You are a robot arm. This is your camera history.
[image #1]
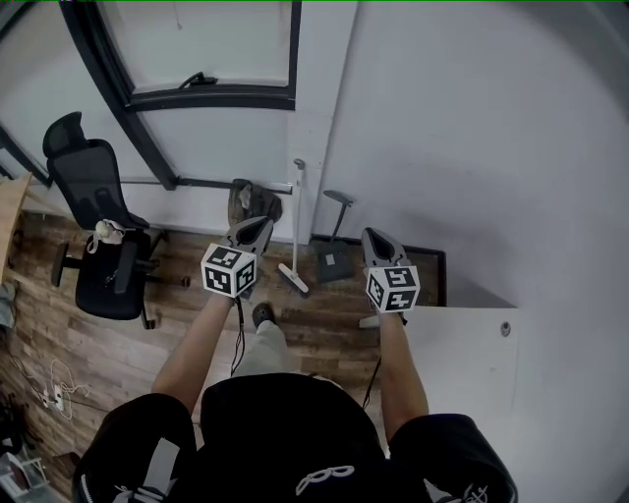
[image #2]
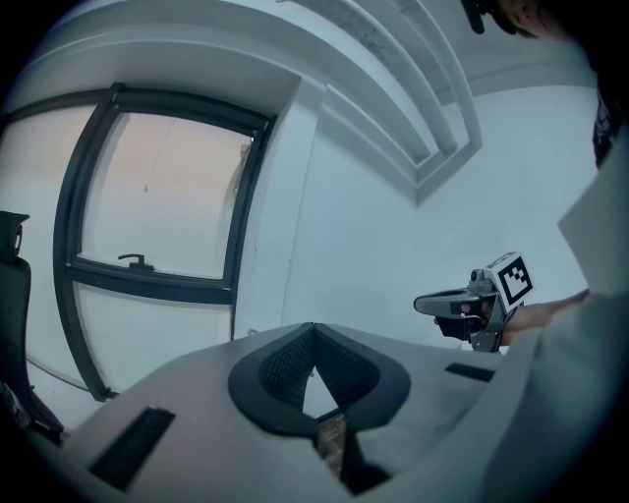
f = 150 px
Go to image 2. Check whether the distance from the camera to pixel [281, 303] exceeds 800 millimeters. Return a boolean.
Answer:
false
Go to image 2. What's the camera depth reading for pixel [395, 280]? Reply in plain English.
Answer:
Somewhere near 852 millimeters.
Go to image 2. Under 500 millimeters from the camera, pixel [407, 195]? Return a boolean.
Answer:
false
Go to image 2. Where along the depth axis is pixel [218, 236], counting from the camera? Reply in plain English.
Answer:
Maybe 606 millimeters.
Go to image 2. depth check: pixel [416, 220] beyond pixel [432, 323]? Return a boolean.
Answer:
true
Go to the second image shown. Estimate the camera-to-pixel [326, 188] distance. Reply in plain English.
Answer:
Approximately 528 millimeters.
